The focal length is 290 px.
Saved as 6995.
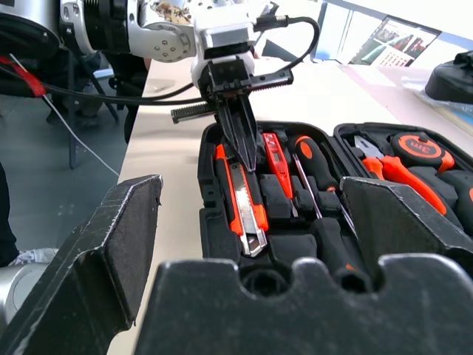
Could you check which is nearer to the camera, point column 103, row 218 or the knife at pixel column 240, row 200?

Point column 103, row 218.

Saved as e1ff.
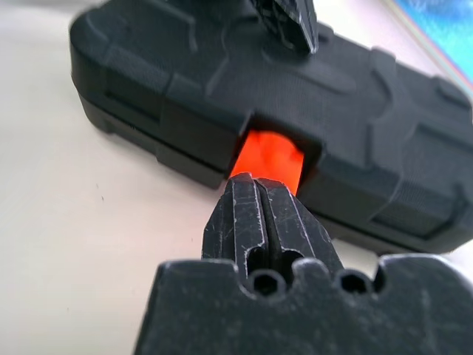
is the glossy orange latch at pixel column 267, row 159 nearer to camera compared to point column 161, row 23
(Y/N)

Y.

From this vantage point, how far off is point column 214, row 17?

6.4 inches.

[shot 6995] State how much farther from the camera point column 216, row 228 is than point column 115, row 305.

5.9 inches.

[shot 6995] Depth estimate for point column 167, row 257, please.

8.7 inches.

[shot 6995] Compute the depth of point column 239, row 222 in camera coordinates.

8.5 inches.

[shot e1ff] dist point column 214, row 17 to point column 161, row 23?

1.2 inches.

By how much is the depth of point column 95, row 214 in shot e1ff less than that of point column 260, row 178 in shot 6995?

4.6 inches.

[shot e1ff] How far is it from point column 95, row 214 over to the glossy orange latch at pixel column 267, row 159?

3.7 inches.

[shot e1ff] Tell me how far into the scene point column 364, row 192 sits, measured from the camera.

5.1 inches.

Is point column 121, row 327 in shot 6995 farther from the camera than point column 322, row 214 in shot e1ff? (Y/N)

N.

